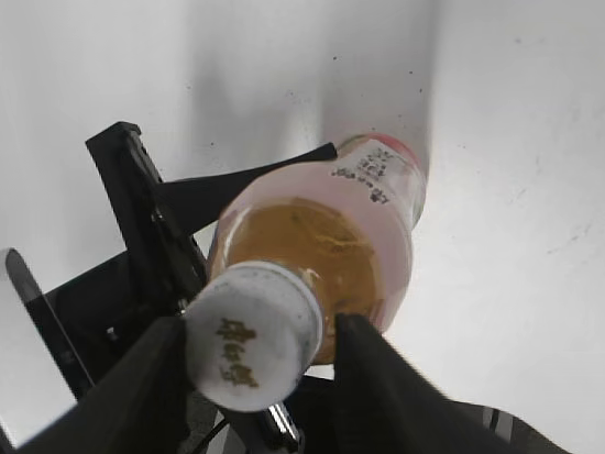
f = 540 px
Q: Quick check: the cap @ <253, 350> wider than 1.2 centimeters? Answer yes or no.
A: yes
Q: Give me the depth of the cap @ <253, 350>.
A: roughly 10.5 centimeters
